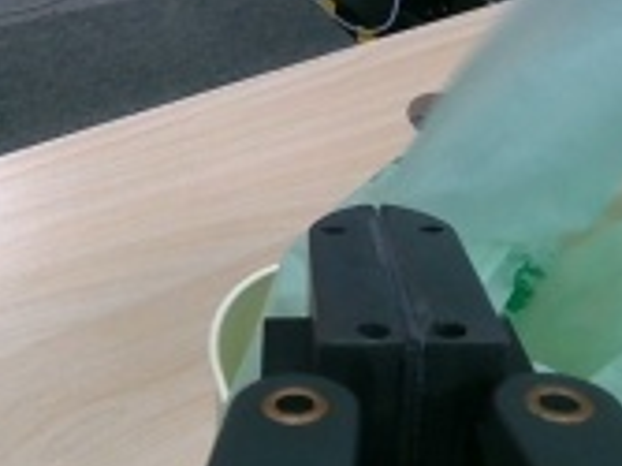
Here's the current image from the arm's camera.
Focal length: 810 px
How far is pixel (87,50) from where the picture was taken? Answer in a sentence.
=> It's about 155 cm away.
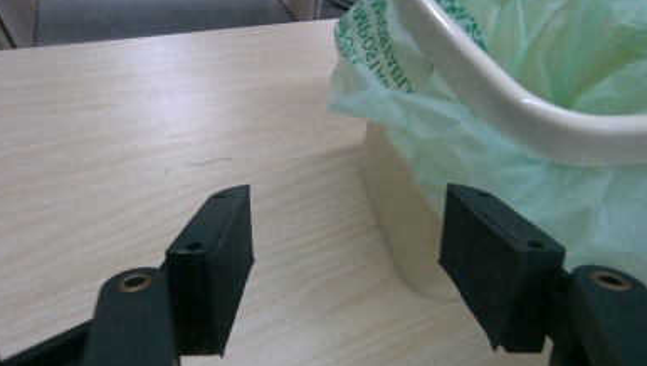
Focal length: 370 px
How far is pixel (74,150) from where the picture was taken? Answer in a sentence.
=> It's about 27 cm away.
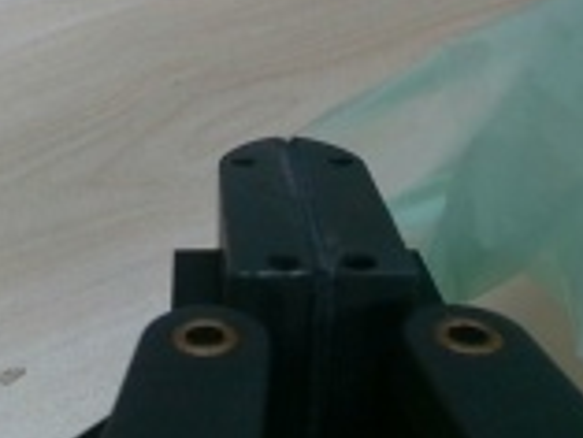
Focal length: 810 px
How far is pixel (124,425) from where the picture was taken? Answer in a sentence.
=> It's about 6 cm away.
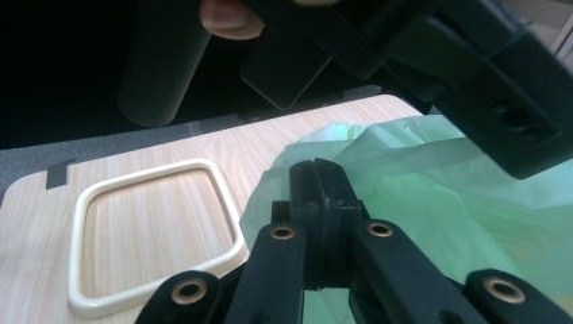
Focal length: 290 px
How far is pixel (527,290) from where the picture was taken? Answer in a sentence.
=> It's about 7 cm away.
